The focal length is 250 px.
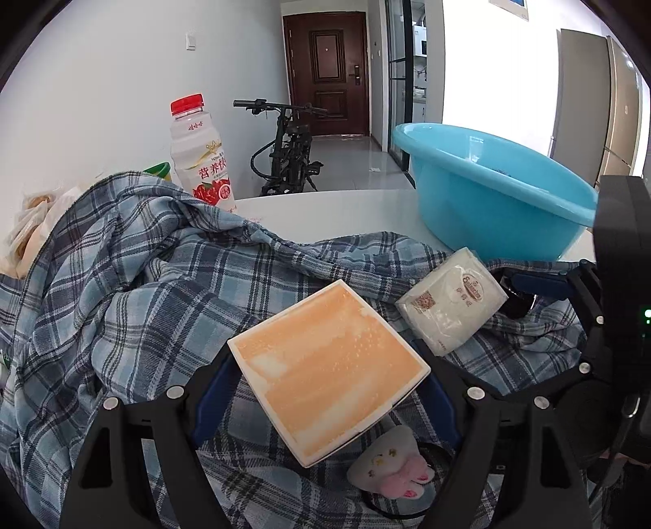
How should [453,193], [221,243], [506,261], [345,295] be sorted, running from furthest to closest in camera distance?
1. [221,243]
2. [453,193]
3. [506,261]
4. [345,295]

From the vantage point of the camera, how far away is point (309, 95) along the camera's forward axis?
3.103m

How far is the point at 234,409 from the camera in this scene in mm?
127

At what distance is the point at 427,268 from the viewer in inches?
7.94

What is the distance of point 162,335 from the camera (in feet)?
0.405

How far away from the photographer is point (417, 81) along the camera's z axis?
5.597ft

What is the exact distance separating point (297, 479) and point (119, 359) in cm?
13.3

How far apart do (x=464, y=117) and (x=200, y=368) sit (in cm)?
162.1

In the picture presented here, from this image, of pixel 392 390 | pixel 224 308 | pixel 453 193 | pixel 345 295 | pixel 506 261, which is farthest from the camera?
pixel 453 193

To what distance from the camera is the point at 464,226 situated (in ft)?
0.714

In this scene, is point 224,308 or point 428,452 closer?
point 428,452

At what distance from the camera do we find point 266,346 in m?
0.090

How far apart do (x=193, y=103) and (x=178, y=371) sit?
27.0 centimetres

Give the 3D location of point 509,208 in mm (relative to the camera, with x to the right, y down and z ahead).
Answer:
(154, -56, 162)

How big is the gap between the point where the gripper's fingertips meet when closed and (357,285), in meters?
0.084

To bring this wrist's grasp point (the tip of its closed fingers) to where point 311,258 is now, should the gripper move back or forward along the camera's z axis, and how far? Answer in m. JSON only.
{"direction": "forward", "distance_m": 0.081}

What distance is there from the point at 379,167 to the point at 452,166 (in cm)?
257.3

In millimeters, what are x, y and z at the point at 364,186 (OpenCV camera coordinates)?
(348, -772, 2090)

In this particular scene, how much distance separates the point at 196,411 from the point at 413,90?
251.4 centimetres

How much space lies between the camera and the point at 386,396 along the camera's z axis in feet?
0.254

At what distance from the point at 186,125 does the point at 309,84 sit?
12.673ft

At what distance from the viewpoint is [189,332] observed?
0.139 meters

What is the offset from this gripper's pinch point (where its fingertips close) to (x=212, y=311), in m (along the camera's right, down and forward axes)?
(-0.073, -0.011, 0.020)

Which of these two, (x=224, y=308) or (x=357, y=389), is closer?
(x=357, y=389)

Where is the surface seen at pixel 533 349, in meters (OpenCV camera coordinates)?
(0.181, 0.065, 0.154)

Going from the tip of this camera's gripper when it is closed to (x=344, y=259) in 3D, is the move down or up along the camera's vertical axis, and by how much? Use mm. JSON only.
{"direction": "up", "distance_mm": 48}

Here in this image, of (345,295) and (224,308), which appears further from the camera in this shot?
(224,308)
